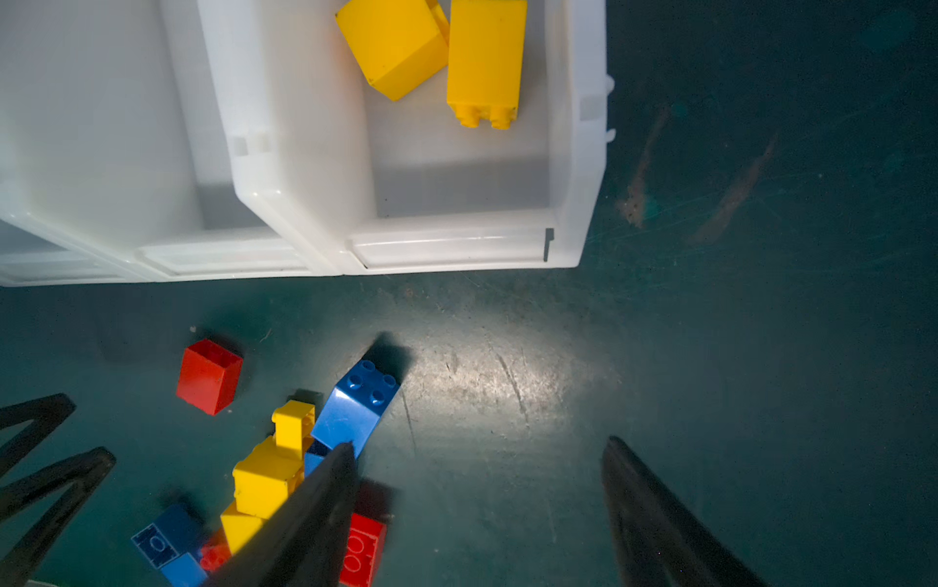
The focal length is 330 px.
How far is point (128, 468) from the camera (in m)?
0.276
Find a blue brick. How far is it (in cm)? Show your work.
Pixel: (366, 390)
Edge pixels: (331, 393), (378, 422)
Size in the image = √((378 - 331)² + (422 - 393)²) = 55 px
Actual size ≈ 3.1 cm
Depth = focal length · actual size / size in the image = 330 · 3.1 / 55 = 18.6 cm
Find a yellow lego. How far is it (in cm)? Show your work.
Pixel: (486, 33)
Edge pixels: (449, 61), (521, 65)
Size in the image = √((521 - 449)² + (65 - 61)²) = 72 px
Actual size ≈ 3.1 cm
Depth = focal length · actual size / size in the image = 330 · 3.1 / 72 = 14.2 cm
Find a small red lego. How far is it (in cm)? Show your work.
Pixel: (210, 372)
Edge pixels: (192, 404), (224, 348)
Size in the image = √((224 - 192)² + (404 - 348)²) = 64 px
Actual size ≈ 4.2 cm
Depth = focal length · actual size / size in the image = 330 · 4.2 / 64 = 21.7 cm
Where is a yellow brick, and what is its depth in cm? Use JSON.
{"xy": [268, 473], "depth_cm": 21.5}
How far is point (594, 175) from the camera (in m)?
0.106
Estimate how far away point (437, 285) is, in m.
0.201
